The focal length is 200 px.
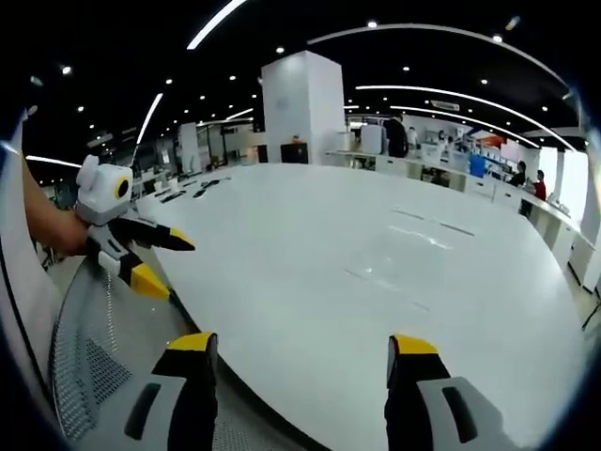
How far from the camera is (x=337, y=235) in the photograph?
17.30 inches

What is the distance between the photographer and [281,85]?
2494mm

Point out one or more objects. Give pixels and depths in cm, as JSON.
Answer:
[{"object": "bag", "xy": [383, 280], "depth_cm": 29.9}]

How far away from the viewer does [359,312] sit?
248 mm

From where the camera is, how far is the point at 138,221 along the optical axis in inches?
8.61

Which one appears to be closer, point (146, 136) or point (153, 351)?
point (153, 351)

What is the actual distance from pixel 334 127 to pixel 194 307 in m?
3.20

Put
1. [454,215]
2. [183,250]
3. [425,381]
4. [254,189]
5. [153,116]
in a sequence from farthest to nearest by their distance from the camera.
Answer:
[153,116]
[254,189]
[454,215]
[183,250]
[425,381]

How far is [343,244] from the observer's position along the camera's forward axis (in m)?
0.40

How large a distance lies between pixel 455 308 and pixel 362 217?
1.141 ft

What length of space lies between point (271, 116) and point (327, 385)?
11.771ft

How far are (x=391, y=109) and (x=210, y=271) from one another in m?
6.59

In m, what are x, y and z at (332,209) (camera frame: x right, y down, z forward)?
(0.094, -0.091, 0.578)

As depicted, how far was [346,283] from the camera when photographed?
303 millimetres

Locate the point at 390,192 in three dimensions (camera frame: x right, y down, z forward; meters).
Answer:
(0.361, -0.198, 0.732)

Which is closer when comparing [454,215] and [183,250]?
[183,250]

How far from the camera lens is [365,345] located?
203 mm

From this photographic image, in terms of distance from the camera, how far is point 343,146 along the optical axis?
2.51 meters
